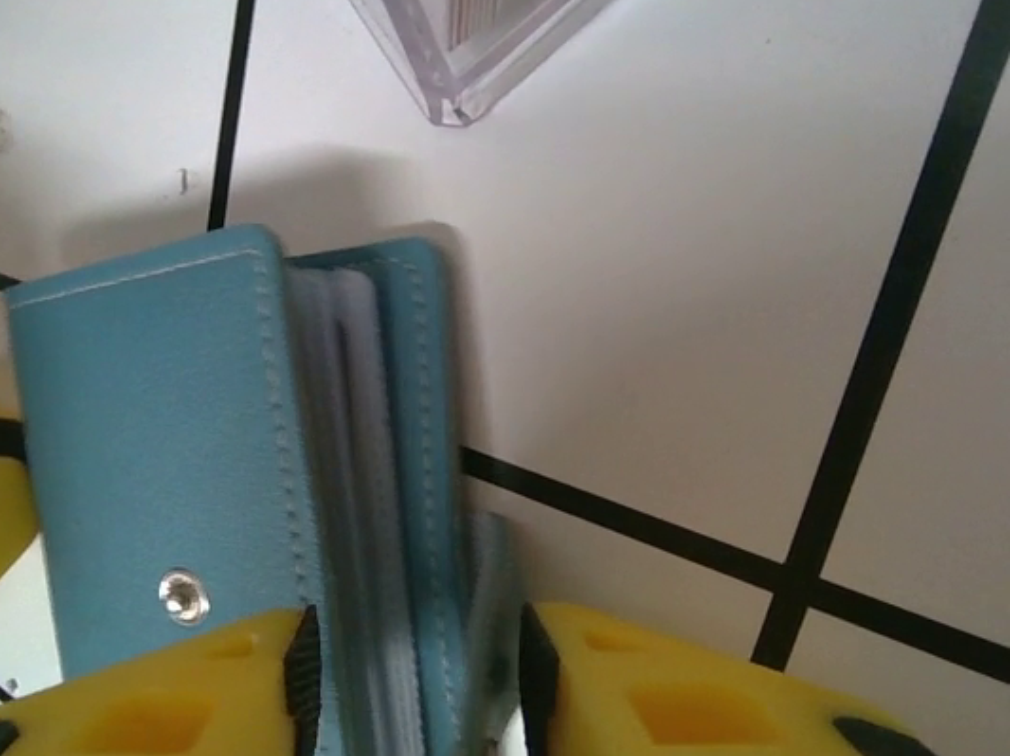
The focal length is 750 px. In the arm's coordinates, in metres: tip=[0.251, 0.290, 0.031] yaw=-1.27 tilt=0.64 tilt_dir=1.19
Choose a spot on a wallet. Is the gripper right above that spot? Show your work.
Wallet: at (160, 457)
Going straight down, the gripper lands at: (465, 609)
Gap right in the picture ≈ -0.043 m
Gap up in the picture ≈ 0.021 m
Picture right, in the arm's axes = (cos(yaw), sin(yaw)) = (cos(-1.27), sin(-1.27)) = (0.296, -0.955)
Picture up, in the arm's axes = (-sin(yaw), cos(yaw)) = (0.955, 0.296)
Move = gap right × picture right + gap up × picture up = -0.043 × (0.296, -0.955) + 0.021 × (0.955, 0.296) = (0.007, 0.047) m
Target = tip + move = (0.251, 0.290) + (0.007, 0.047) = (0.258, 0.337) m
Length of the move = √(0.007² + 0.047²) = 0.048 m
Lined up (within 0.02 m)? 0.048 ≥ 0.02, so no
